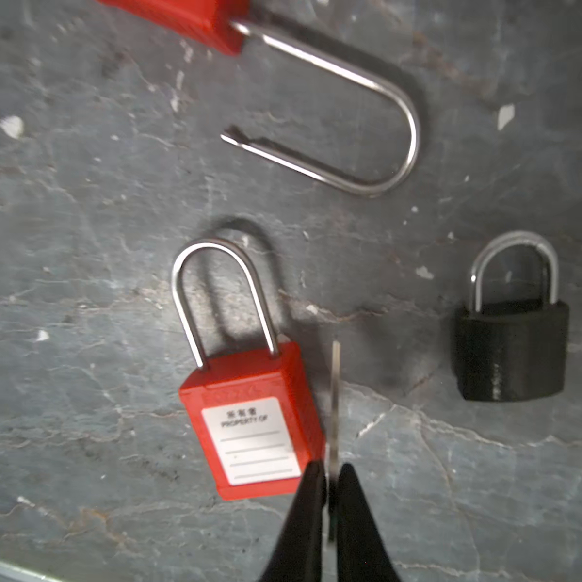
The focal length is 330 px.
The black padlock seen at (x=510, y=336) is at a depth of 10 cm.
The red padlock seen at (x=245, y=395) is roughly 4 cm across.
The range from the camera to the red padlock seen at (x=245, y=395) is 11 cm.
